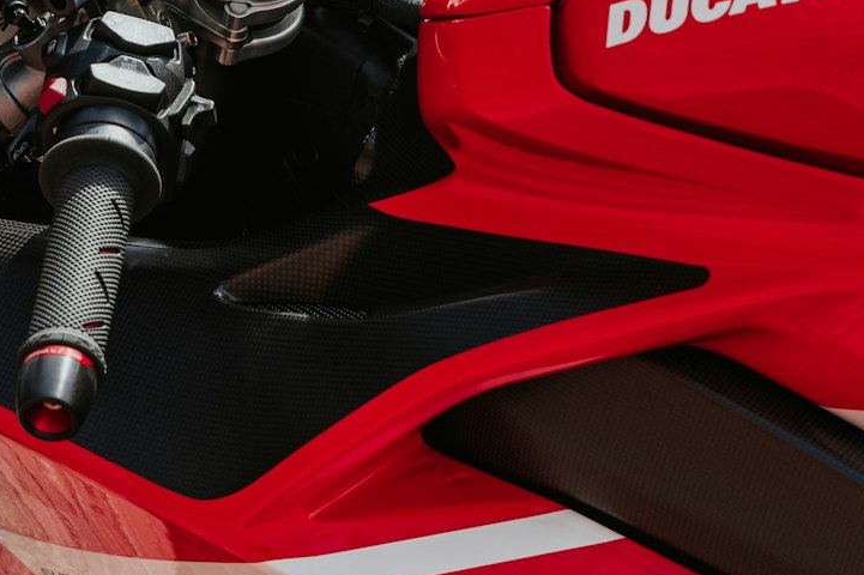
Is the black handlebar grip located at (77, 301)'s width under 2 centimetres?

No.

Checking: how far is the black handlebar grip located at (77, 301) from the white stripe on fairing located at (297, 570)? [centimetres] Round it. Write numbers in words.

Nineteen centimetres.

